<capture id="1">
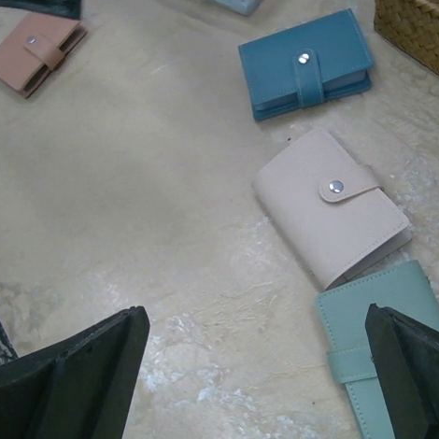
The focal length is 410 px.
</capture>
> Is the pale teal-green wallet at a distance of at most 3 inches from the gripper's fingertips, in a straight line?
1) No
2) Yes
1
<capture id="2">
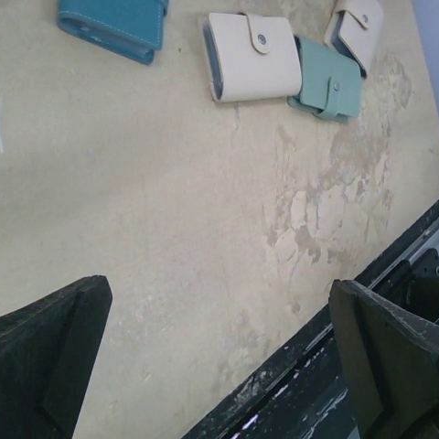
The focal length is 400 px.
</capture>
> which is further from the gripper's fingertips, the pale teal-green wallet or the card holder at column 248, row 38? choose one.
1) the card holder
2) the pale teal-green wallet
2
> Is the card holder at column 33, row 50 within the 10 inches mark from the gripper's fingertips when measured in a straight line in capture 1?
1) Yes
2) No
2
